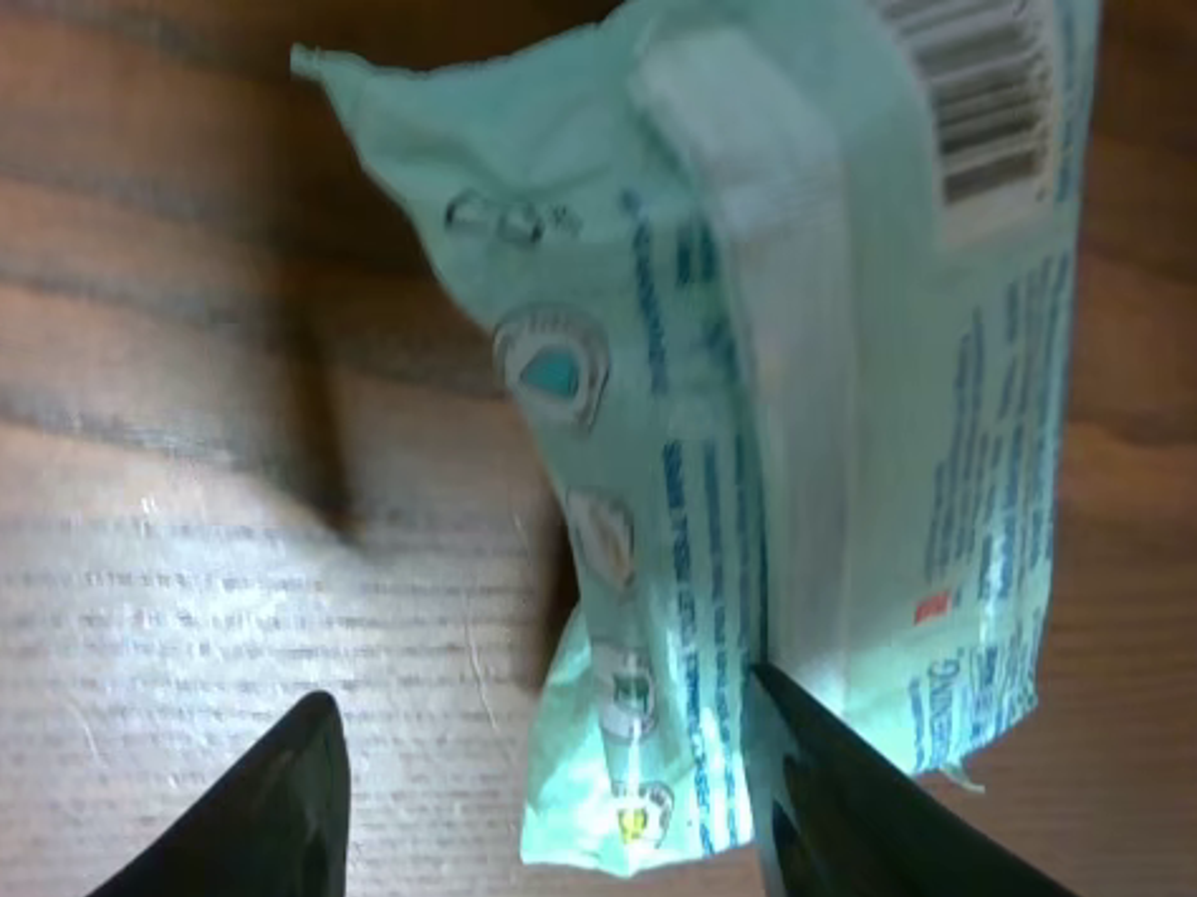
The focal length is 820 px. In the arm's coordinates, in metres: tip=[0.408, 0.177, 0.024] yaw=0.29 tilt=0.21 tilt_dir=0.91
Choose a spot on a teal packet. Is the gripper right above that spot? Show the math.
Teal packet: at (738, 193)
Going straight down, the gripper lands at: (484, 620)
Error right in the image ≈ 0.016 m
Error up in the image ≈ 0.062 m
Image right, in the arm's axes = (cos(yaw), sin(yaw)) = (cos(0.29), sin(0.29)) = (0.958, 0.286)
Image up, in the arm's axes = (-sin(yaw), cos(yaw)) = (-0.286, 0.958)
Move = error right * image right + error up * image up = 0.016 * (0.958, 0.286) + 0.062 * (-0.286, 0.958) = (-0.002, 0.064) m
Goal = tip + move = (0.408, 0.177) + (-0.002, 0.064) = (0.406, 0.241) m
Length of the move = sqrt((-0.002)^2 + 0.064^2) = 0.064 m
Lined up (within 0.02 m)? 0.064 >= 0.02, so no
